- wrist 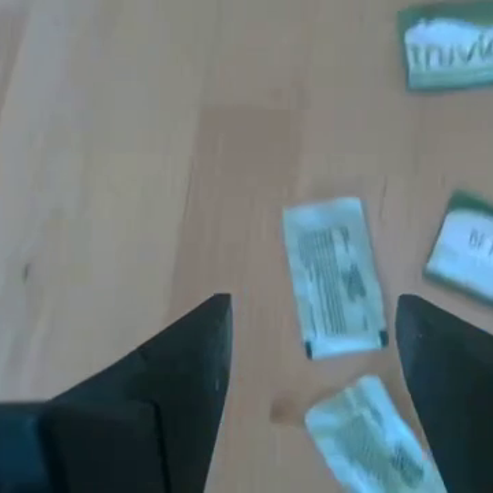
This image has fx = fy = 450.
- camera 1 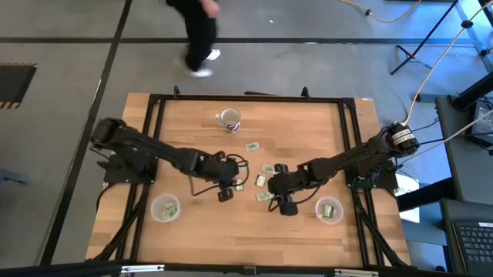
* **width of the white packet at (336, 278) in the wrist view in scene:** 3.3 cm
